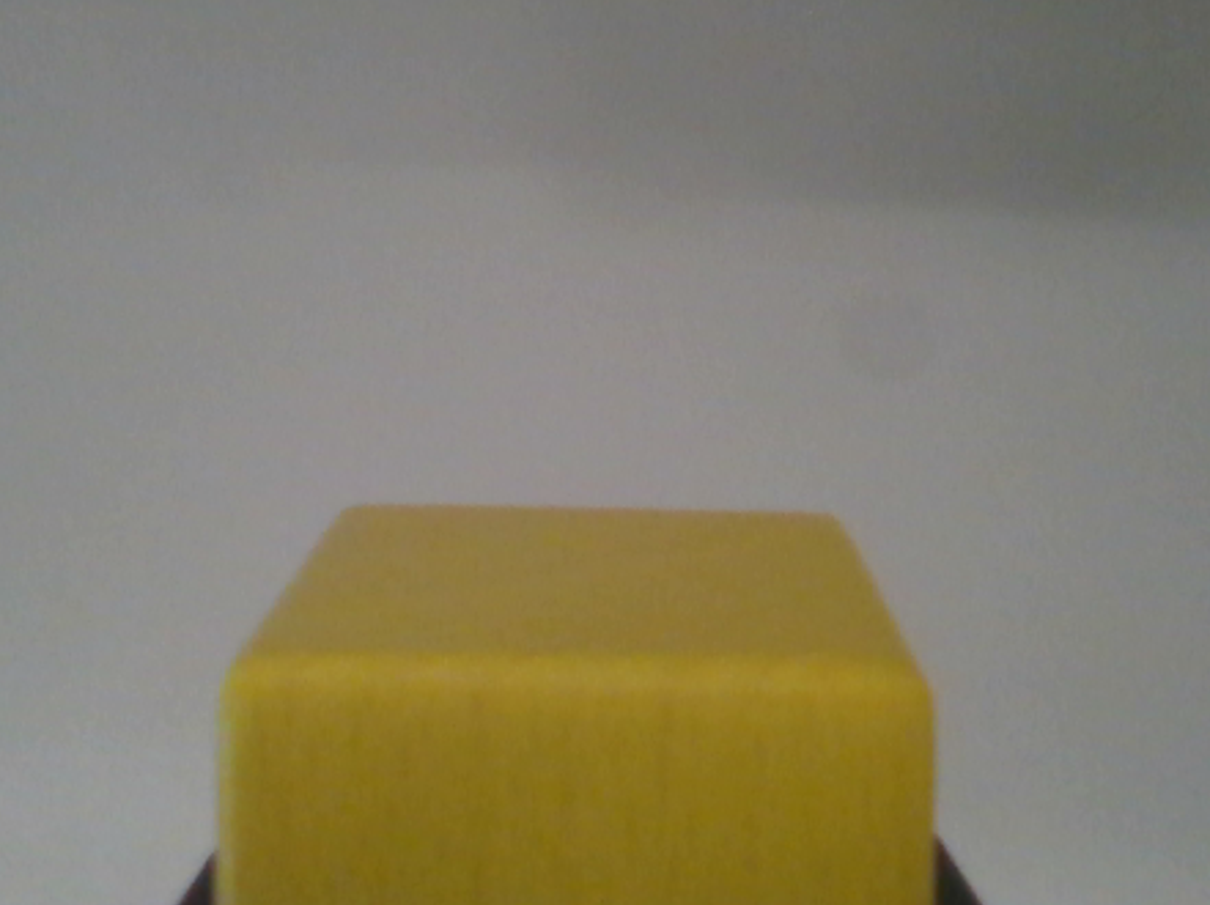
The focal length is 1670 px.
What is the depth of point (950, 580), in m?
0.255
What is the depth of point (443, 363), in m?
0.255
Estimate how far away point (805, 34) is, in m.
0.246
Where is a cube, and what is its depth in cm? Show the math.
Location: (525, 730)
Opposite edges: (220, 732), (931, 732)
Apparent size = 931 - 220 = 711 px
Actual size ~ 3.8 cm
Distance = focal length * actual size / apparent size = 1670 * 3.8 / 711 = 8.9 cm
